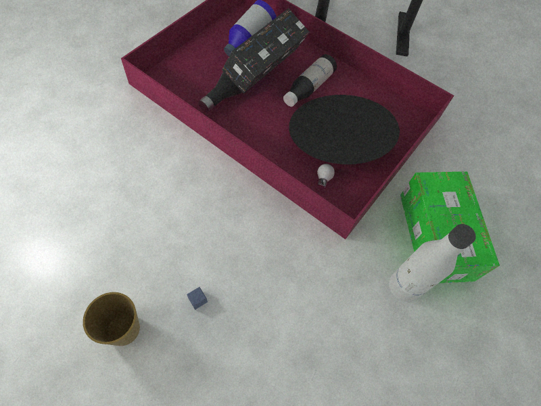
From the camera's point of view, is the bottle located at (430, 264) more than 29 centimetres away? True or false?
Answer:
True
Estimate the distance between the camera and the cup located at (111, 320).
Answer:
I'd estimate 69.8 centimetres.
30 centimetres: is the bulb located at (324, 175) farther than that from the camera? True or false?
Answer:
True
